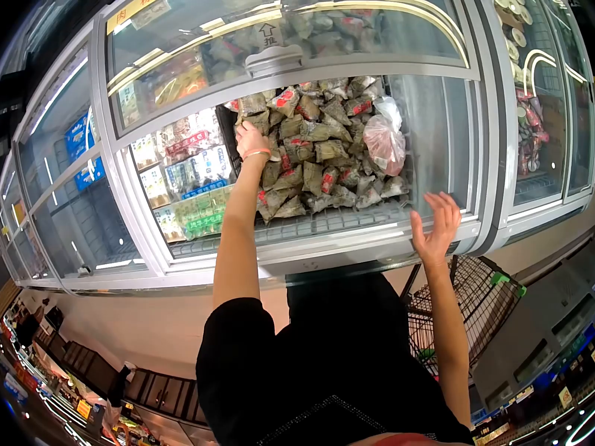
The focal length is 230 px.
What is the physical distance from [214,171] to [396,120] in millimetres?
529

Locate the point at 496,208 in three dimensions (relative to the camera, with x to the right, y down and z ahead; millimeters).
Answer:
(413, -31, 342)

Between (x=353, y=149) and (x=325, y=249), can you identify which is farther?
(x=353, y=149)

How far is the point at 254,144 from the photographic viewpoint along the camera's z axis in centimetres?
51.3

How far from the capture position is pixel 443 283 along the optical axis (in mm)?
345

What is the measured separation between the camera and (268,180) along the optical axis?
666 mm

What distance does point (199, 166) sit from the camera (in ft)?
2.137

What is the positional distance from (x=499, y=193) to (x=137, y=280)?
0.841 meters

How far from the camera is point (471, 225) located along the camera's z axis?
1.218 feet

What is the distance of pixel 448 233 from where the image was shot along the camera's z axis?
1.087ft

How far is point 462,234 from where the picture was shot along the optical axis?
0.382m

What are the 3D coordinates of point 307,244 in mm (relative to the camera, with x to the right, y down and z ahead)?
(18, 39, 411)

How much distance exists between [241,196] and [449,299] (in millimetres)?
419

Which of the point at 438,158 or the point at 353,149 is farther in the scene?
the point at 353,149

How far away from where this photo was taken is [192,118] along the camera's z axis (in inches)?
23.24

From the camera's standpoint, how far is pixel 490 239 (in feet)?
1.253

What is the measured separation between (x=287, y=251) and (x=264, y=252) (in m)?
0.044

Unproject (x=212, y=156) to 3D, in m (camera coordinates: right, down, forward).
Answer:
(-0.258, -0.198, 0.637)

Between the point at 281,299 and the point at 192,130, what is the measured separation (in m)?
0.549

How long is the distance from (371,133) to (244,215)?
391mm
